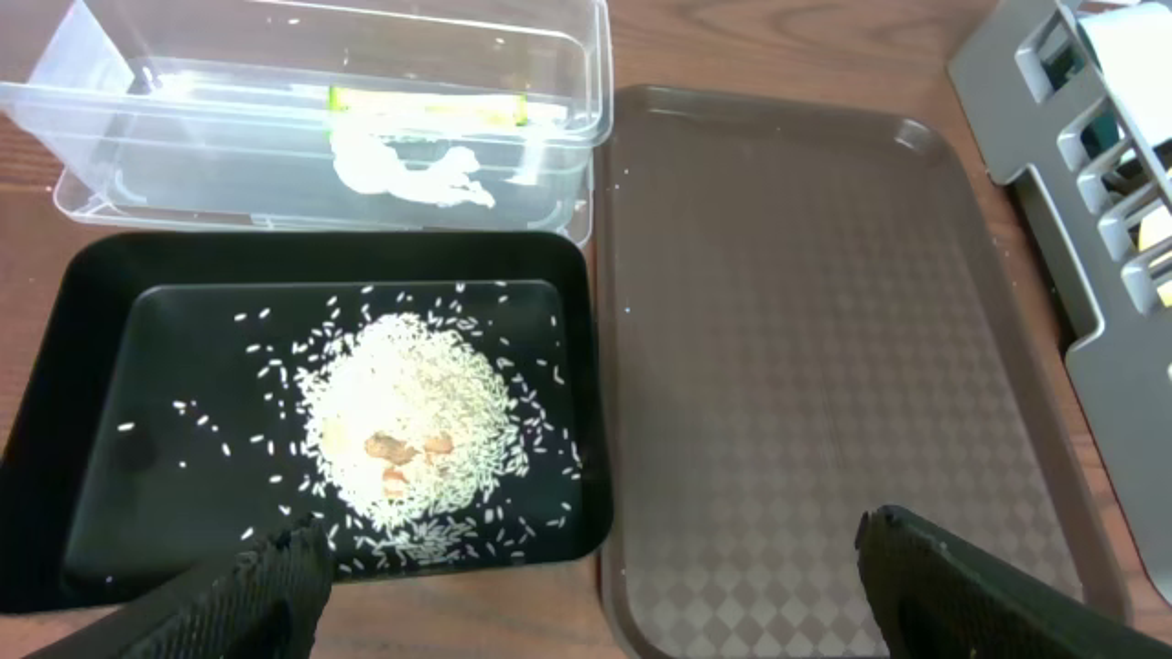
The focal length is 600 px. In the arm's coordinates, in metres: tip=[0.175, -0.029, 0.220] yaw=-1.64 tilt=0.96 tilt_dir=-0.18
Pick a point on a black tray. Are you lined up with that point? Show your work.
Black tray: pixel (116, 515)
Going straight down, the gripper lands at: (512, 613)
Offset right in the image ≈ -0.195 m
Offset up in the image ≈ 0.039 m
Image right, in the arm's axes = (cos(yaw), sin(yaw)) = (cos(-1.64), sin(-1.64)) = (-0.069, -0.998)
Image up, in the arm's axes = (-sin(yaw), cos(yaw)) = (0.998, -0.069)
Move = offset right × image right + offset up × image up = -0.195 × (-0.069, -0.998) + 0.039 × (0.998, -0.069) = (0.052, 0.192) m
New position = tip + move = (0.175, -0.029) + (0.052, 0.192) = (0.227, 0.163) m
Length of the move = √(0.052² + 0.192²) = 0.199 m
Lined up (within 0.02 m)? 0.199 ≥ 0.02, so no
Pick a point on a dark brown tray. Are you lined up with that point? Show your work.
Dark brown tray: pixel (824, 383)
Going straight down, the gripper lands at: (512, 613)
Offset right in the image ≈ 0.189 m
Offset up in the image ≈ 0.137 m
Image right, in the arm's axes = (cos(yaw), sin(yaw)) = (cos(-1.64), sin(-1.64)) = (-0.069, -0.998)
Image up, in the arm's axes = (-sin(yaw), cos(yaw)) = (0.998, -0.069)
Move = offset right × image right + offset up × image up = 0.189 × (-0.069, -0.998) + 0.137 × (0.998, -0.069) = (0.124, -0.198) m
New position = tip + move = (0.175, -0.029) + (0.124, -0.198) = (0.299, -0.227) m
Length of the move = √(0.124² + (-0.198)²) = 0.234 m
Lined up (within 0.02 m)? 0.234 ≥ 0.02, so no
